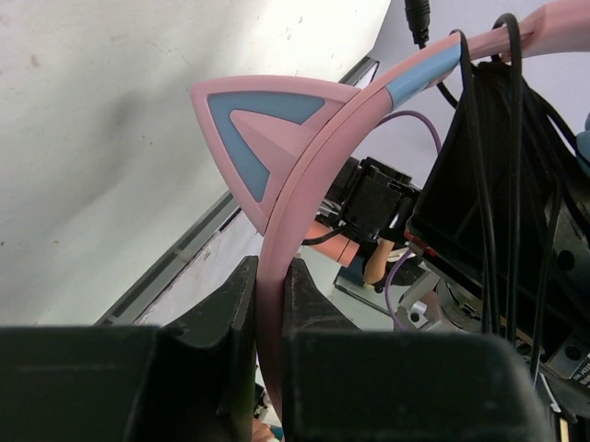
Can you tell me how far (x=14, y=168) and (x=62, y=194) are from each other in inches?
0.87

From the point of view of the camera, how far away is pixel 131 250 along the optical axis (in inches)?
7.26

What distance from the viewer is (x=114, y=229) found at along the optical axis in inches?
6.39

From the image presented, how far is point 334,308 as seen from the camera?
0.301ft

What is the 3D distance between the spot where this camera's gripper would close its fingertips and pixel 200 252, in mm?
142

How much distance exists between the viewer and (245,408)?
10.1 cm

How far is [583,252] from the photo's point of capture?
0.144m

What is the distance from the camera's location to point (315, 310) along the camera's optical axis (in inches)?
3.49

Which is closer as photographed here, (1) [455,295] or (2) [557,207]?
(2) [557,207]

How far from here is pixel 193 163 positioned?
20.0 cm

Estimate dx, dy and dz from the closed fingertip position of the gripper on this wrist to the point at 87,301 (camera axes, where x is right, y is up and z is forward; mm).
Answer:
(-89, -20, 19)

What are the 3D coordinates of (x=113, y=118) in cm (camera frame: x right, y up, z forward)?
(-6.2, 3.8, 12.8)

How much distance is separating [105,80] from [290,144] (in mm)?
64

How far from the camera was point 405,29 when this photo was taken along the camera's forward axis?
0.572 meters

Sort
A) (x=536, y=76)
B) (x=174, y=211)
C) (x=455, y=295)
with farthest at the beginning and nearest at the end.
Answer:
(x=536, y=76) > (x=455, y=295) > (x=174, y=211)

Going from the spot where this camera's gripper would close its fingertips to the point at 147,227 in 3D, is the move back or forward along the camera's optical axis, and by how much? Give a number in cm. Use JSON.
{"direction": "forward", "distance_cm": 3.9}

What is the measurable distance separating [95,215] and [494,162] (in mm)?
157

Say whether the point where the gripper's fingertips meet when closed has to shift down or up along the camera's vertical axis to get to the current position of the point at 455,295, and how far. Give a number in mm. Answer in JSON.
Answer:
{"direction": "down", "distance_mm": 29}

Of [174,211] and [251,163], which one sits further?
[174,211]

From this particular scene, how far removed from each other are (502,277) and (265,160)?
0.382ft

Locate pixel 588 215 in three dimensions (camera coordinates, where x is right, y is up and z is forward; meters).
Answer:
(0.118, 0.003, 0.141)

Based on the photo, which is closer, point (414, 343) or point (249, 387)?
point (414, 343)

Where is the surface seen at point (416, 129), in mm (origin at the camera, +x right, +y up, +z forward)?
(239, 178, 674)

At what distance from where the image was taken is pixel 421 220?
0.587ft

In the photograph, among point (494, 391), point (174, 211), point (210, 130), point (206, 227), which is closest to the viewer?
point (494, 391)

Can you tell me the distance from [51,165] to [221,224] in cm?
18.2

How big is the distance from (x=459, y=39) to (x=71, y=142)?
12.9cm
